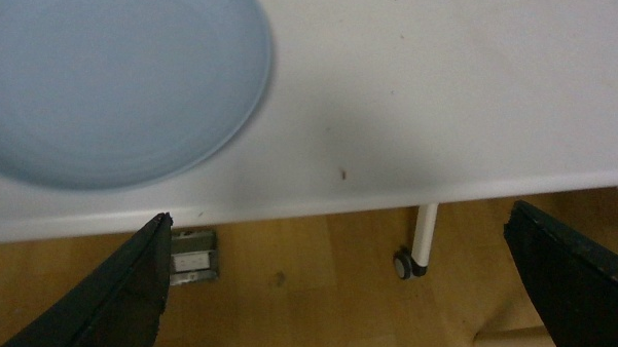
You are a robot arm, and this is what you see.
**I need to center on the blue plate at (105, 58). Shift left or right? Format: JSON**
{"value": "left"}

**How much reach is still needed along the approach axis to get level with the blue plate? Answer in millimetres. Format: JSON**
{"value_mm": 211}

